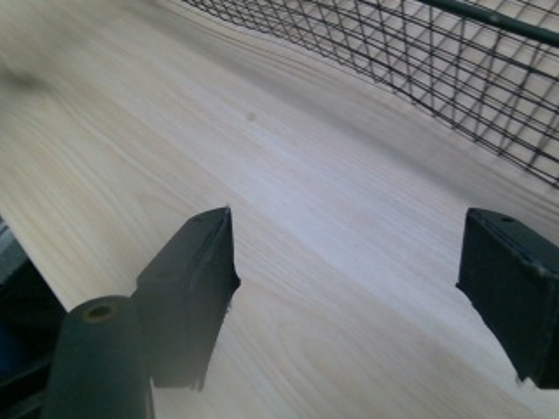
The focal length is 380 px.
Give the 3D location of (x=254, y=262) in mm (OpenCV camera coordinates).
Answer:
(-12, 27, 192)

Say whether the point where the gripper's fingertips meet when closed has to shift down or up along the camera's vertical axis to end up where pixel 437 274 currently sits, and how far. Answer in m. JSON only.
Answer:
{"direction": "down", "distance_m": 0.022}

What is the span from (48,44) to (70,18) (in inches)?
1.25

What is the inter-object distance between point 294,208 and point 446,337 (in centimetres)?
9.3

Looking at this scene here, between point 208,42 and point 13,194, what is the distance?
6.78 inches

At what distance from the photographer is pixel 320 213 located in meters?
0.190

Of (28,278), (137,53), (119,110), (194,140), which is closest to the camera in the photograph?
(194,140)

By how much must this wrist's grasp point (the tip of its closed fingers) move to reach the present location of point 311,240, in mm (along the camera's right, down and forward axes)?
(-3, 9, 75)

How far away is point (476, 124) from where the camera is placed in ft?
0.592

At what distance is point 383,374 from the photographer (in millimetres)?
151

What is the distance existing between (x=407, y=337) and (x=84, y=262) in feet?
0.603

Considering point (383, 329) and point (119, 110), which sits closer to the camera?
point (383, 329)

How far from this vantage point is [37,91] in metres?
0.325

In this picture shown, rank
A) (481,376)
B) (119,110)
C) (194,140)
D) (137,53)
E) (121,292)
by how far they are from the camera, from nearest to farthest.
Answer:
(481,376)
(121,292)
(194,140)
(119,110)
(137,53)

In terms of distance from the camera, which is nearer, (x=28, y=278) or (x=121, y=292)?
(x=121, y=292)

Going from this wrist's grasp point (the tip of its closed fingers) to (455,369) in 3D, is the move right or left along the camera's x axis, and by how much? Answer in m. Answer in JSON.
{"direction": "right", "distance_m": 0.050}

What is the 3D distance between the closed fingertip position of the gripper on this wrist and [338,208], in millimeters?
78

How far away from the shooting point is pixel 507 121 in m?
0.175

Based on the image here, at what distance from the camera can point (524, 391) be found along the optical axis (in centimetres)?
13.2

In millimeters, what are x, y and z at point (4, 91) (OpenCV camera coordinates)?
(-231, -100, 342)

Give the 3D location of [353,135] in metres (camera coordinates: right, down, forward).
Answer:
(0.041, -0.040, 0.203)

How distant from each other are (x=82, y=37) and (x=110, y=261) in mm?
221

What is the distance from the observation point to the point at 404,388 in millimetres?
146

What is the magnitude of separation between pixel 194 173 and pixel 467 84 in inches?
6.26

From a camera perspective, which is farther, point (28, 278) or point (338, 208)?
point (28, 278)

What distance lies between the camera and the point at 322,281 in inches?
6.91

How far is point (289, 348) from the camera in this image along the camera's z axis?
6.62 inches
